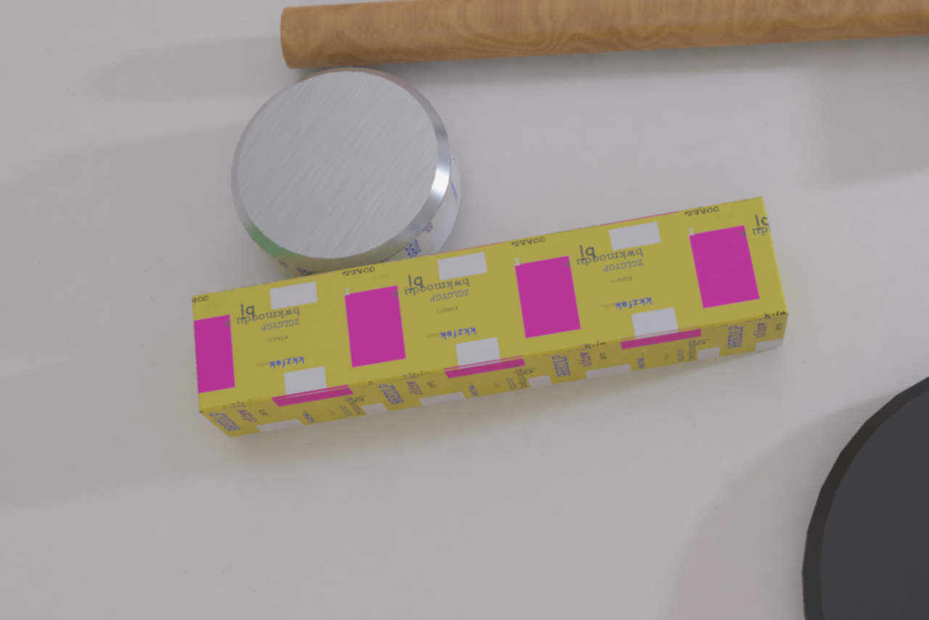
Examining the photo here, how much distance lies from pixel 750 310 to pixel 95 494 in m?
0.25

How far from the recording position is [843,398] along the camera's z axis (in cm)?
52.1

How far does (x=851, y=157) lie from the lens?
0.55 metres

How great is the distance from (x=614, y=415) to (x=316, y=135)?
0.15 metres

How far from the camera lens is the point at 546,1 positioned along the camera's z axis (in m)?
0.56

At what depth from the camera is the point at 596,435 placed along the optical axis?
1.737 feet

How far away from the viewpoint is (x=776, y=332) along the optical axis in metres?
0.51

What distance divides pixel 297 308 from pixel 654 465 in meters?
0.14

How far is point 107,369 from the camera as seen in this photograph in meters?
0.57

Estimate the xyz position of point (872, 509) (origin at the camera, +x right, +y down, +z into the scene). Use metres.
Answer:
(0.138, 0.067, 0.489)

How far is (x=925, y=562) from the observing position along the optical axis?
1.576 ft

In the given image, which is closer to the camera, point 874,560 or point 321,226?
point 874,560

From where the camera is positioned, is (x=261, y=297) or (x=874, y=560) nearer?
(x=874, y=560)

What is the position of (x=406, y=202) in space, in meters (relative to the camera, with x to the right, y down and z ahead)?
(-0.021, -0.040, 0.533)

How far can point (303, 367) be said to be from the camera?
514 mm

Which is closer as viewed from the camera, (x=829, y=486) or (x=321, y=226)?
(x=829, y=486)

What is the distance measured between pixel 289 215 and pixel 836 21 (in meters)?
0.22

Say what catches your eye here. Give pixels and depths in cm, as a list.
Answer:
- can [345,173]: 54.1 cm
